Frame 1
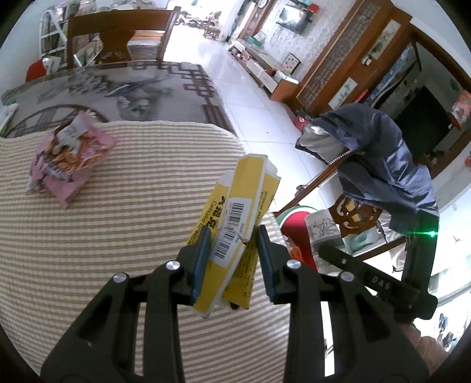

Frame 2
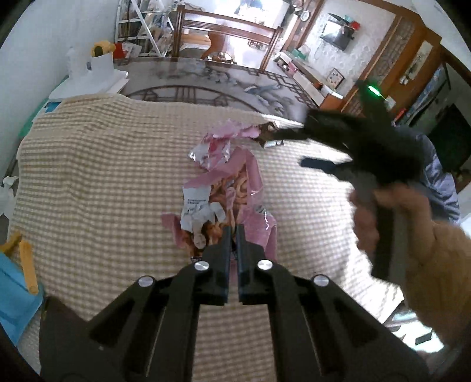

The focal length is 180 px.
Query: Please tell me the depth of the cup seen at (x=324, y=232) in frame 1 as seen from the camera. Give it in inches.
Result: 8 inches.
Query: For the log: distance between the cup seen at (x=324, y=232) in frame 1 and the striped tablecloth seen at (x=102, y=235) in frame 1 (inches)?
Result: 11 inches.
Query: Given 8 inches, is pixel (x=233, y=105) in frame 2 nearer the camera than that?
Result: Nope.
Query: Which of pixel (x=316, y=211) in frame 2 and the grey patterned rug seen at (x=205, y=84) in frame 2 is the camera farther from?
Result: The grey patterned rug seen at (x=205, y=84) in frame 2.
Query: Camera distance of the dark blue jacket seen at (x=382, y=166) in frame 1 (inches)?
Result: 15 inches.
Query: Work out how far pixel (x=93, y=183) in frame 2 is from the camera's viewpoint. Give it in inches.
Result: 8 inches.
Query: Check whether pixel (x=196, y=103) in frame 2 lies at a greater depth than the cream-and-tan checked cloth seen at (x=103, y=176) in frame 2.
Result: Yep.
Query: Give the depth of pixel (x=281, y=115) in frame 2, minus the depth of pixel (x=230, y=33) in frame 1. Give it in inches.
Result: -115 inches.
